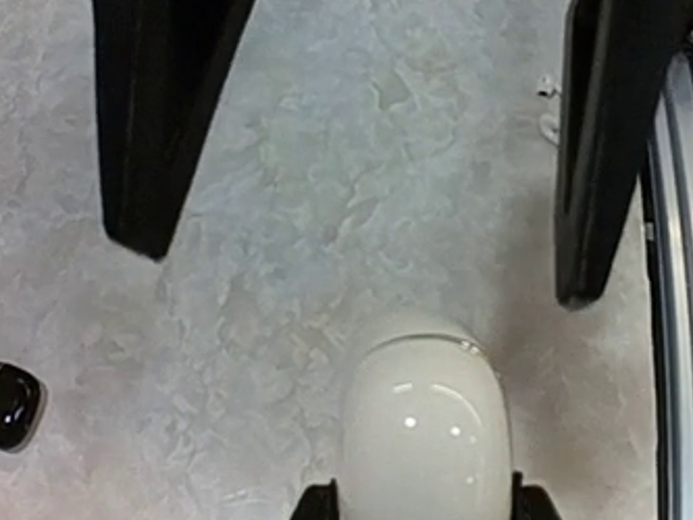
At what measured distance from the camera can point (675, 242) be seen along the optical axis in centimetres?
46.2

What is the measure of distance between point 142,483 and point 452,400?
0.37 m

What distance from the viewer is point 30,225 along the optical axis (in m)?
0.49

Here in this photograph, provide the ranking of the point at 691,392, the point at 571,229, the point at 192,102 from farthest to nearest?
1. the point at 691,392
2. the point at 192,102
3. the point at 571,229

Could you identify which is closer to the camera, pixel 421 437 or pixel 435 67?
pixel 421 437

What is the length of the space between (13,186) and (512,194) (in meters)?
0.38

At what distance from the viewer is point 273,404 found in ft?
1.40

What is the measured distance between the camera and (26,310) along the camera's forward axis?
46.0 centimetres

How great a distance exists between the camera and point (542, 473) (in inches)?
15.63

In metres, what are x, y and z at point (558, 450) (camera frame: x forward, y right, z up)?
(0.402, 0.124, -0.117)

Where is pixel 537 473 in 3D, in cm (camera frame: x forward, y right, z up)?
(39.7, 10.9, -12.8)

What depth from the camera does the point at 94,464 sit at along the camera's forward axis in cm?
41.1

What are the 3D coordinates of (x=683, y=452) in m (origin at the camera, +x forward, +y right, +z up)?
(0.393, 0.202, -0.125)

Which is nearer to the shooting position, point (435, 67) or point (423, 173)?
point (423, 173)

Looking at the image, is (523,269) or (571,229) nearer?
(571,229)

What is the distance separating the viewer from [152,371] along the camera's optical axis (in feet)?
1.44

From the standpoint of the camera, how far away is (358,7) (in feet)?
1.91

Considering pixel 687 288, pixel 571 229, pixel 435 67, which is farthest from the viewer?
pixel 435 67

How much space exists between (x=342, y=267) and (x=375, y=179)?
2.85 inches

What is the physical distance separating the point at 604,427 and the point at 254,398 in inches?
8.37

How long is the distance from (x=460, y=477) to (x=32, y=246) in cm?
47.1

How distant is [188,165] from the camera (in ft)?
0.41

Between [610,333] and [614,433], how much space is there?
0.220 feet
